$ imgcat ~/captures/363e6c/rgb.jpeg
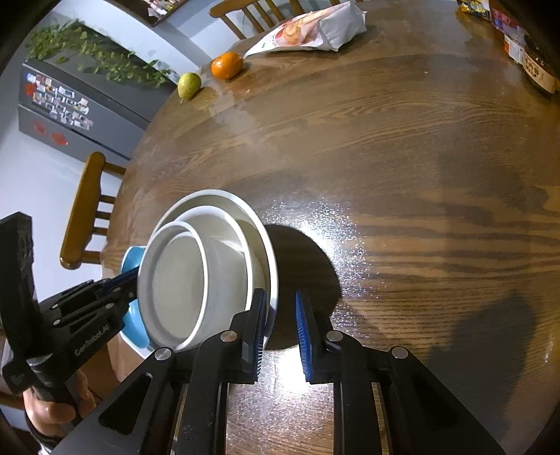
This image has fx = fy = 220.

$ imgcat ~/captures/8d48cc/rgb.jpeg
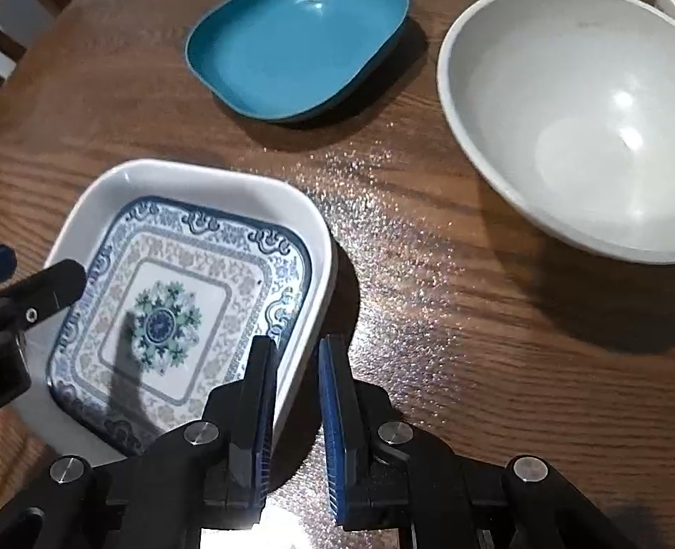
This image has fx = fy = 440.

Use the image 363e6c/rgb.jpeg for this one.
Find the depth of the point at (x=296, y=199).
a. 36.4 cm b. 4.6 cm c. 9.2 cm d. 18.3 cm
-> d
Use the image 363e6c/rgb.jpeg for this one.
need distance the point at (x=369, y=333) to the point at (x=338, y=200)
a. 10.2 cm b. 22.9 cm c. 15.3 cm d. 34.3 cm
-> a
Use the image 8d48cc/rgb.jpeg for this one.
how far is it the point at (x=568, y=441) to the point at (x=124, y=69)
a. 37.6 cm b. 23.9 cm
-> a
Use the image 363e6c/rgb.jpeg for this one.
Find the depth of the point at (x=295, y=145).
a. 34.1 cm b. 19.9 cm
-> b
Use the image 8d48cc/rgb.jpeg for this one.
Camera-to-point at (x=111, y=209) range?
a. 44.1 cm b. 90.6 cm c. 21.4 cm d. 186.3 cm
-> c
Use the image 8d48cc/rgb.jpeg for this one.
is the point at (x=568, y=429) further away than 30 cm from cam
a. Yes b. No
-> b
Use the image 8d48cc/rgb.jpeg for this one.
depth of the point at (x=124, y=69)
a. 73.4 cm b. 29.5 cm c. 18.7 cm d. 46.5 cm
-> b
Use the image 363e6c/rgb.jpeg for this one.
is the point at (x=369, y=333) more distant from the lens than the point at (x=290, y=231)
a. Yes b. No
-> b
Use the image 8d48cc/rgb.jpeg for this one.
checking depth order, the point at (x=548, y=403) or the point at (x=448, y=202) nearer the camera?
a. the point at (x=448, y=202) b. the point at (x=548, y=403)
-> b
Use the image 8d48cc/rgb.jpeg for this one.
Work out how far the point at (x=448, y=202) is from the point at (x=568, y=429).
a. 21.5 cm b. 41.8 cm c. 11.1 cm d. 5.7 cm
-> c
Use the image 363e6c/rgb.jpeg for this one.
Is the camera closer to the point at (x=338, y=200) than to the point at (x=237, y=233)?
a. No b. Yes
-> a
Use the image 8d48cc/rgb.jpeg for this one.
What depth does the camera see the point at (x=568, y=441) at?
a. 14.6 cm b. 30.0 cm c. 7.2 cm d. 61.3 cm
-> a
